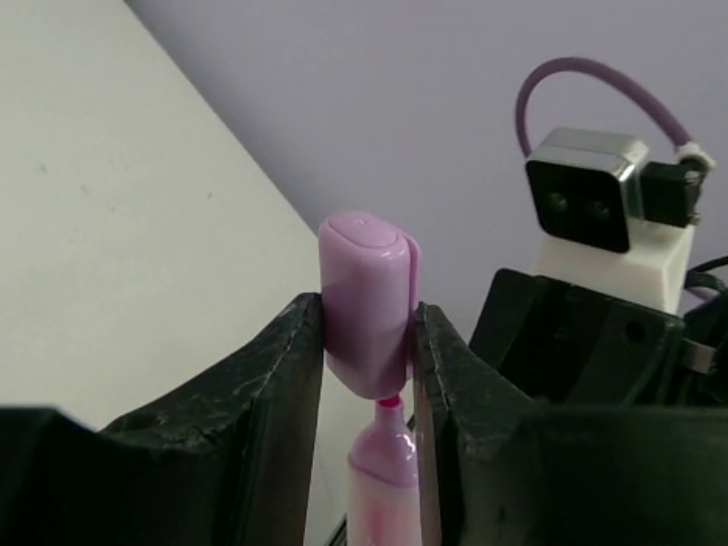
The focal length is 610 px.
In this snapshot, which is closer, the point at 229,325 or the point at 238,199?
the point at 229,325

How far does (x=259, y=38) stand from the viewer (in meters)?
0.780

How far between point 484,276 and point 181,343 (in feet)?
1.243

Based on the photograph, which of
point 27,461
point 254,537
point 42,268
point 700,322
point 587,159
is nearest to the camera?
point 27,461

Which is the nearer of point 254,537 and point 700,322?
point 254,537

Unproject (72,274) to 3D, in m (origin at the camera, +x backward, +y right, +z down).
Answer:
(-0.490, -0.229, 0.001)

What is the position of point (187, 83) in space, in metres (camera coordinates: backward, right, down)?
(-0.788, -0.228, -0.245)

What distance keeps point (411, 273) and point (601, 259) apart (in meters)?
0.133

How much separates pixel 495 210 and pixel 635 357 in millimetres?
537

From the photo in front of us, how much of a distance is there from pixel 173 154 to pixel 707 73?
0.565 metres

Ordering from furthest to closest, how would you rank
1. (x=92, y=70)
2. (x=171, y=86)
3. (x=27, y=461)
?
(x=171, y=86)
(x=92, y=70)
(x=27, y=461)

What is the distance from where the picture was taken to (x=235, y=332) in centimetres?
57.7

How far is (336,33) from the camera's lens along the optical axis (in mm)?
737

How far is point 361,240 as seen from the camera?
126 millimetres

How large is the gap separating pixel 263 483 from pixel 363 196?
708 mm

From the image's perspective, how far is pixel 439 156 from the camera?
0.729 meters

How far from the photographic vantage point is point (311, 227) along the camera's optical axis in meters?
0.818

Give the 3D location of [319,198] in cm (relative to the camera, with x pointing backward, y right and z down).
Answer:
(-80.7, -5.8, -9.9)

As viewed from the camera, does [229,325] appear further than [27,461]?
Yes

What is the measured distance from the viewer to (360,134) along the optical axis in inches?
29.96

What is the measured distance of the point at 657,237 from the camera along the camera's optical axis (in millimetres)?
227

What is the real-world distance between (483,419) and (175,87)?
30.17 inches

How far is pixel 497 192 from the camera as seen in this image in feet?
2.341
